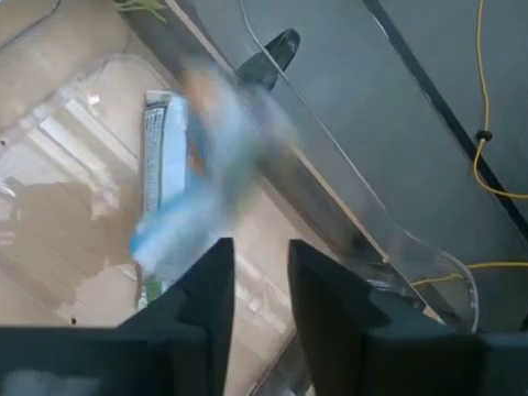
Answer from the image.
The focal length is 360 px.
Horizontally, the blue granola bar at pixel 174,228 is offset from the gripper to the left.
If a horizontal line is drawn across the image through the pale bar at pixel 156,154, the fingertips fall below it.
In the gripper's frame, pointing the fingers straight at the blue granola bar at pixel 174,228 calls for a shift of 4.1 centimetres left and 3.3 centimetres down.
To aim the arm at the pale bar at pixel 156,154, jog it 5.2 centimetres left and 0.7 centimetres up.
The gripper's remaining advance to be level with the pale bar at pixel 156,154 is 10.8 centimetres.
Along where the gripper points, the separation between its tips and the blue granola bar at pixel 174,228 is 9.3 centimetres.
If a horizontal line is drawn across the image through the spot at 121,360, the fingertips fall above it.
